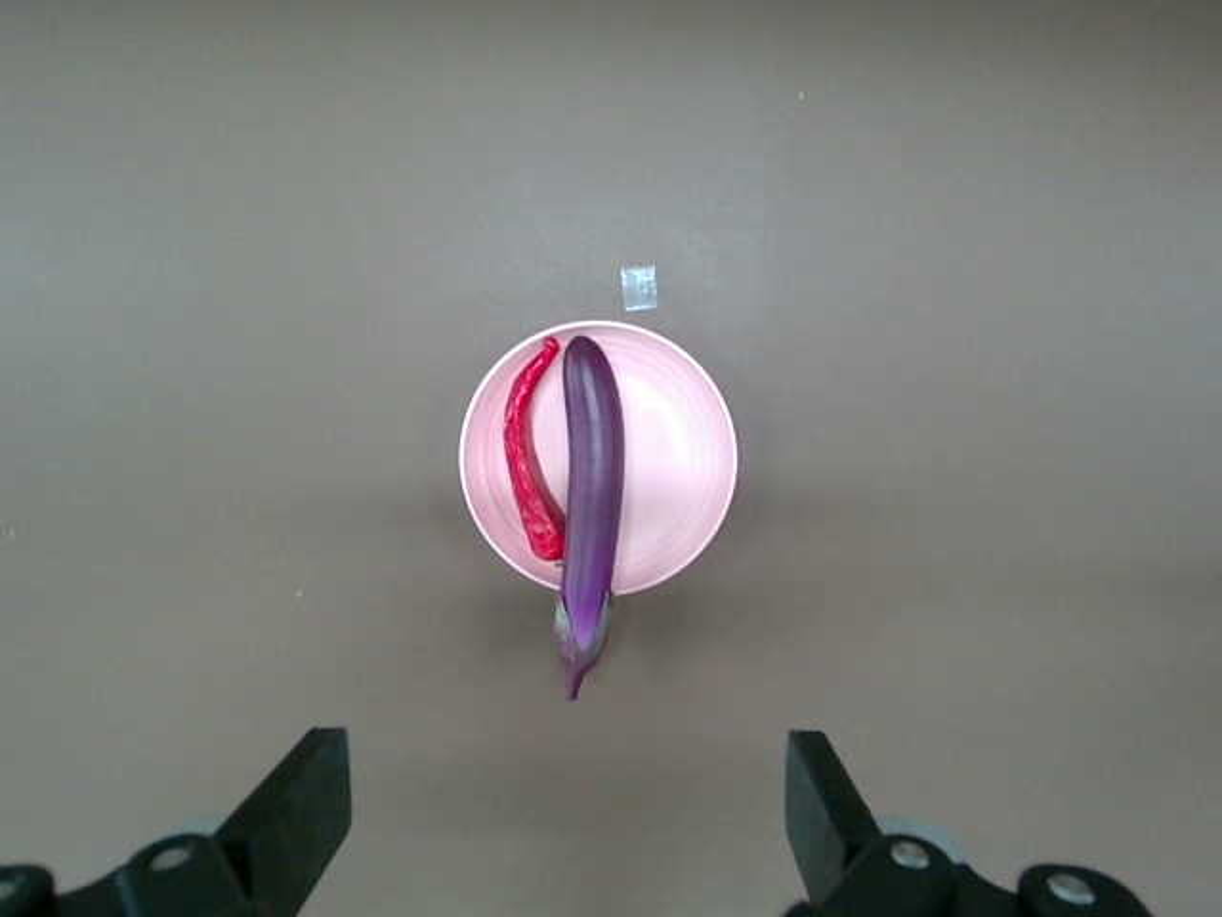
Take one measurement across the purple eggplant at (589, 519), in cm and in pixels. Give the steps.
Actual size ≈ 23.0 cm
Opposite edges: (584, 675), (596, 345)
Apparent size = √((596 − 584)² + (675 − 345)²) = 330 px
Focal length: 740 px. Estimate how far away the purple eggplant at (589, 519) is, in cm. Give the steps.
Distance from the camera = focal length × actual size ÷ apparent size = 740 × 23.0 ÷ 330 = 51.6 cm
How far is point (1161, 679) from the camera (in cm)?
56.7
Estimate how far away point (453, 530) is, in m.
0.563
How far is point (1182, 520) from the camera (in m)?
0.548
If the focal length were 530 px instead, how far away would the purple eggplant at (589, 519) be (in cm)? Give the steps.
Distance from the camera = focal length × actual size ÷ apparent size = 530 × 23.0 ÷ 330 = 36.9 cm
